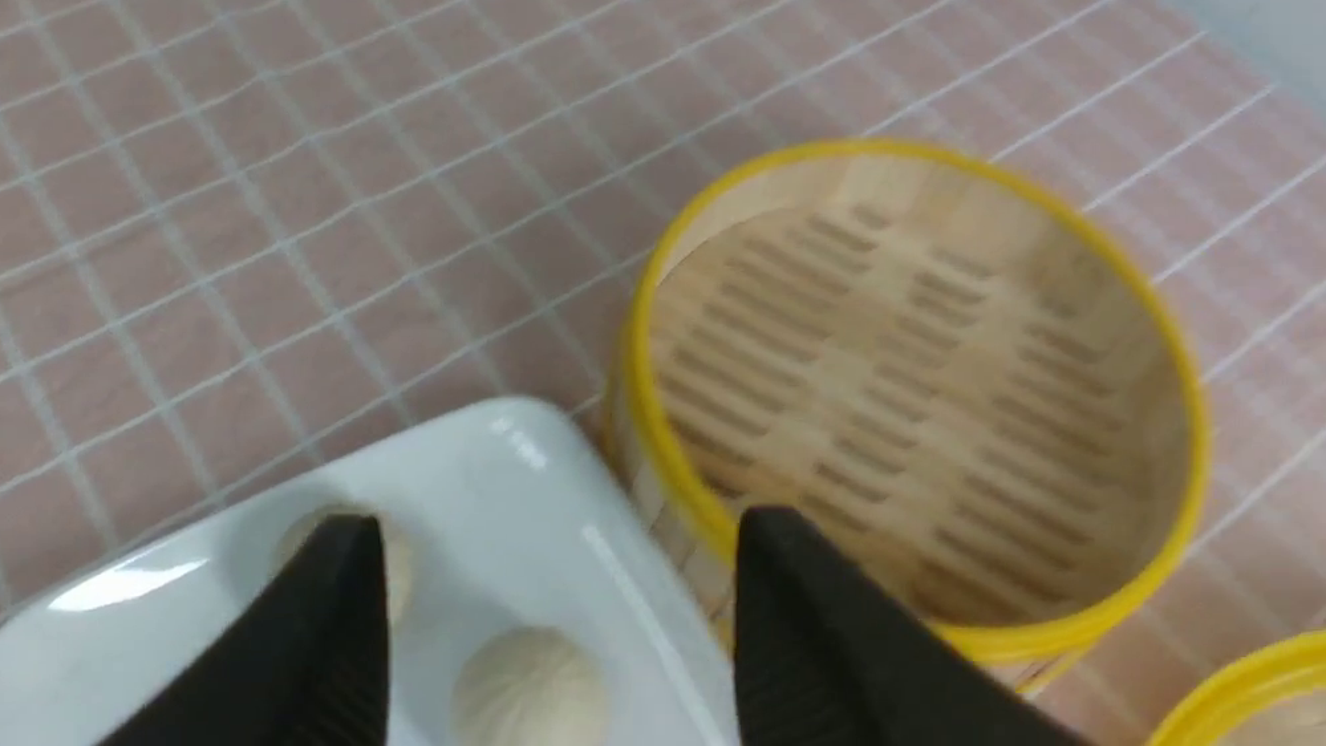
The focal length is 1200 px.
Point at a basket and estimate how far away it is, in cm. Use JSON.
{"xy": [908, 374], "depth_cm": 52.4}
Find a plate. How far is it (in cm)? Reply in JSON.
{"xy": [457, 469], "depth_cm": 49.8}
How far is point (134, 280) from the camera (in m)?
0.564
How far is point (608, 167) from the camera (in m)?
0.629
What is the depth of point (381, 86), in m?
0.658
